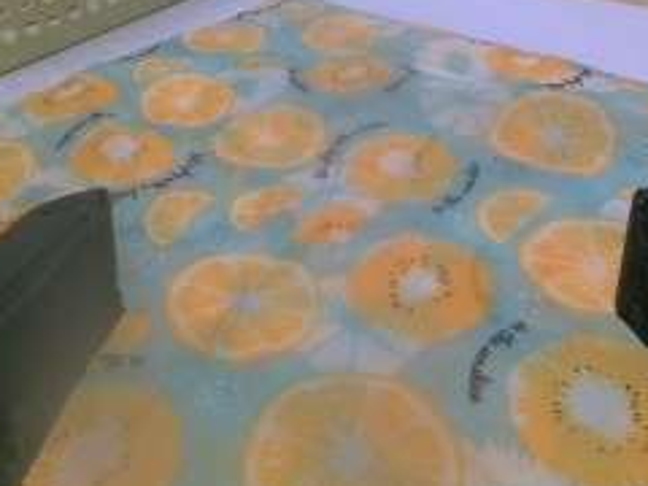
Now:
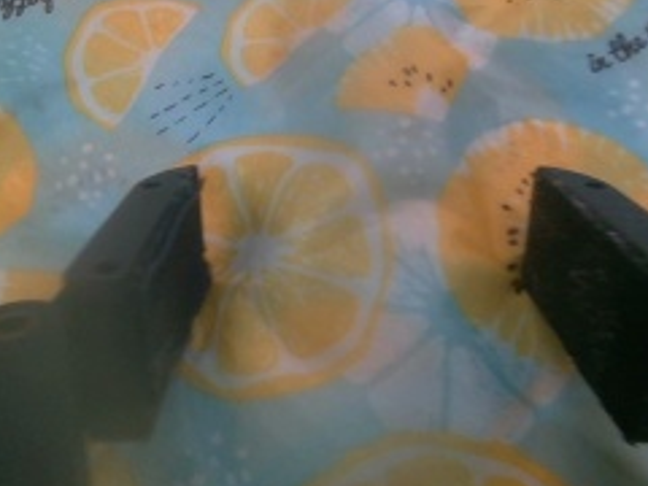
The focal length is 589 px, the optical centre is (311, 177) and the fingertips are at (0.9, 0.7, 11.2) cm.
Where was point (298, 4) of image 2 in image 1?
[270, 197]
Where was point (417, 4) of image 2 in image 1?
[334, 194]
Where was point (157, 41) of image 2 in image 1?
[191, 210]
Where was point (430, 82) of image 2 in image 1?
[339, 227]
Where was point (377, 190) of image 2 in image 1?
[313, 274]
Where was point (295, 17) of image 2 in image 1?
[268, 203]
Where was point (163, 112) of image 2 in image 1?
[192, 239]
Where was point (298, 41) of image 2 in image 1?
[269, 213]
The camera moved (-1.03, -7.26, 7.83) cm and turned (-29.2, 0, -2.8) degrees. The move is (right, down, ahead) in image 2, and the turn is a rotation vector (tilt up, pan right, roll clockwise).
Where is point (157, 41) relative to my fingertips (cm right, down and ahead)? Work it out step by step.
Match in image 1: (191, 210)
Lens distortion: small
Without the rotation = (191, 210) rotated by (29.2, 0, 2.8) degrees = (184, -117)
Shift in y = -117 - 41 = -158 px
Pixels from centre = -117 - 177 = -294 px
Depth = (focal length × move down - pixels from centre × move ahead) / shift = (589 × (-7.26) - (-294) × 7.83) / (-158) = (-4276.14 - (-2302.02)) / (-158) = -1974.12 / (-158) = 12.5 cm
Right of the camera = (x - centre x) × depth / focal length = (157 - 311) × 12.5 / 589 = -3.3 cm
Down from the camera = (y - centre y) × depth / focal length = (41 - 177) × 12.5 / 589 = -2.9 cm
From the fingertips = (right, down, depth) - fingertips = (-3.3, -2.9, 12.5) - (0.9, 0.7, 11.2) = (-4.2, -3.6, 1.3) cm
Is that point where the fingertips would close? no
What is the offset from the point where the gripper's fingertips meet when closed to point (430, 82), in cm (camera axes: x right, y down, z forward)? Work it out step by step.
Match in image 1: (339, 227)
Lens distortion: small
Without the rotation = (339, 227) rotated by (29.2, 0, 2.8) degrees = (347, -88)
Shift in y = -88 - 82 = -170 px
Pixels from centre = -88 - 177 = -265 px
Depth = (focal length × move down - pixels from centre × move ahead) / shift = (589 × (-7.26) - (-265) × 7.83) / (-170) = (-4276.14 - (-2074.95)) / (-170) = -2201.19 / (-170) = 12.9 cm
Right of the camera = (x - centre x) × depth / focal length = (430 - 311) × 12.9 / 589 = 2.6 cm
Down from the camera = (y - centre y) × depth / focal length = (82 - 177) × 12.9 / 589 = -2.1 cm
From the fingertips = (right, down, depth) - fingertips = (2.6, -2.1, 12.9) - (0.9, 0.7, 11.2) = (1.7, -2.8, 1.7) cm
Is that point where the fingertips would close? no
